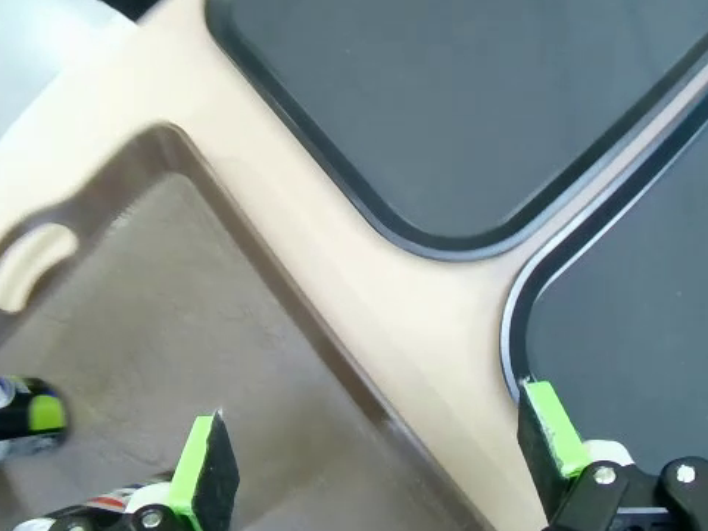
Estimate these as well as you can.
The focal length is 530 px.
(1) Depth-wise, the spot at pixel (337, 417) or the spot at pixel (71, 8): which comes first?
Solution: The spot at pixel (337, 417).
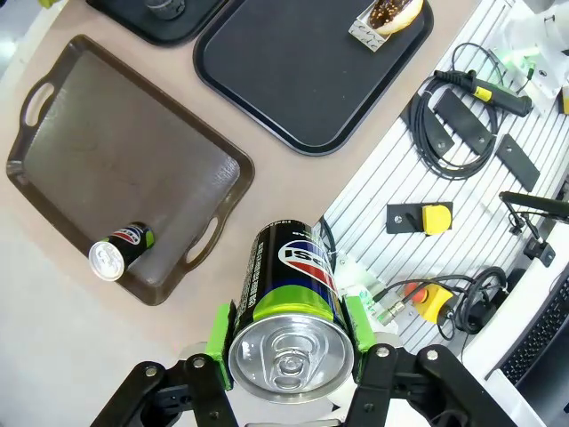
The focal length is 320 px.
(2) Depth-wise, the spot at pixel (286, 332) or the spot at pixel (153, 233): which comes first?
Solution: The spot at pixel (286, 332).
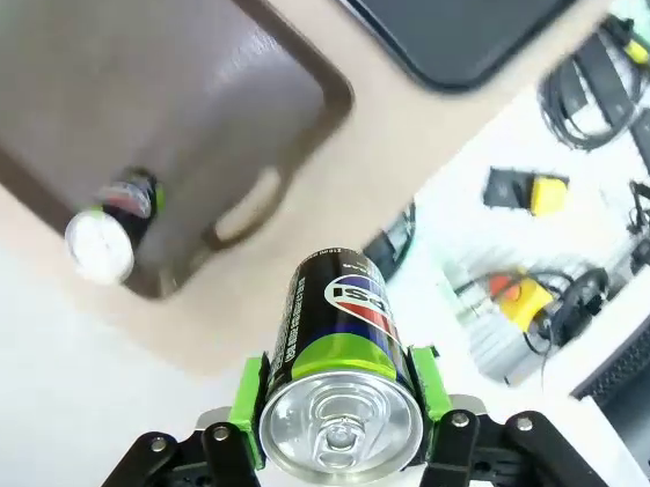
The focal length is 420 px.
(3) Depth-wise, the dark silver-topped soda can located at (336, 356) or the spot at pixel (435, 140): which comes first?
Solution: The dark silver-topped soda can located at (336, 356).
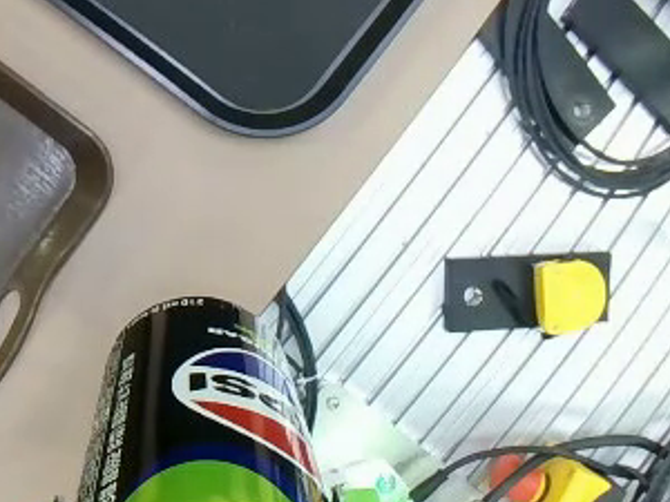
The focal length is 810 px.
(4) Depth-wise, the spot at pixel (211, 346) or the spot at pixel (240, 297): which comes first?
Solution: The spot at pixel (211, 346).
